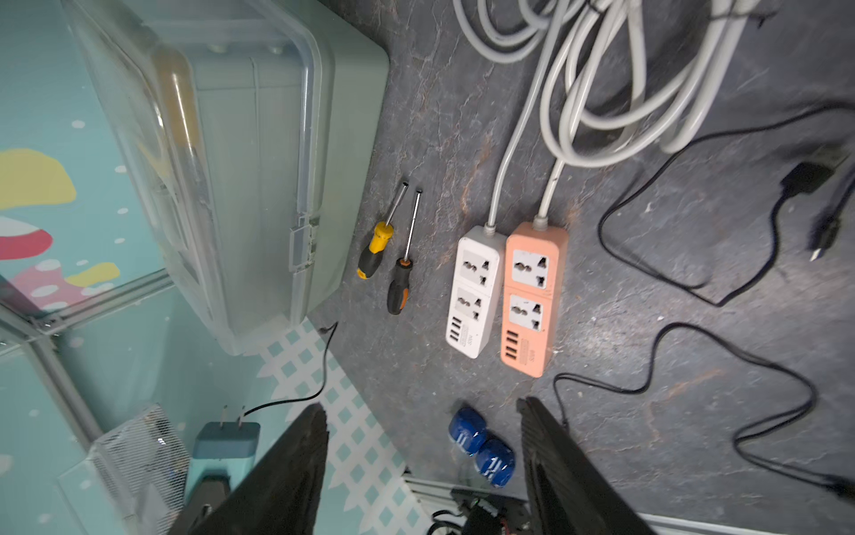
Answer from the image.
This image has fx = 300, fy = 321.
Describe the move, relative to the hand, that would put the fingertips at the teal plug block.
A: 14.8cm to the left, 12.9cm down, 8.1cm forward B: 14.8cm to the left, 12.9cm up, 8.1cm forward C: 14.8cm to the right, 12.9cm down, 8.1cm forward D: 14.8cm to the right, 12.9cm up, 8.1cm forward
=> A
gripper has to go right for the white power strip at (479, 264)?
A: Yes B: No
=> A
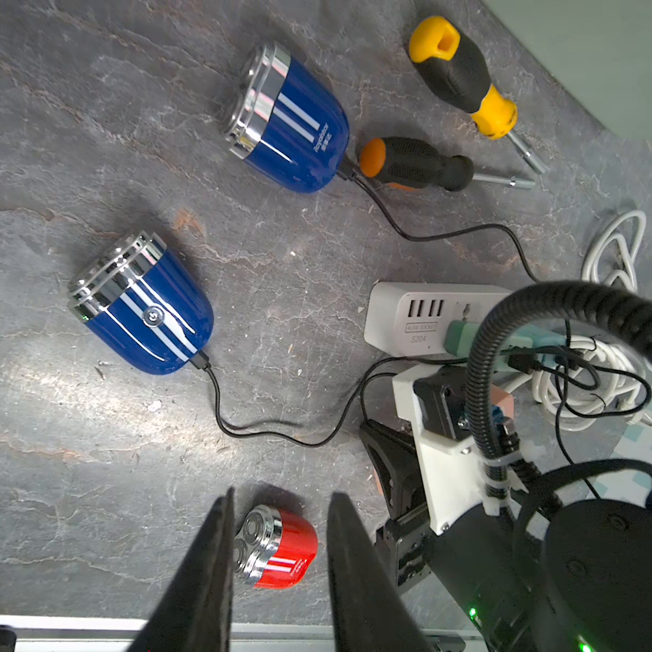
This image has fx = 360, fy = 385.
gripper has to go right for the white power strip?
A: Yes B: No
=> A
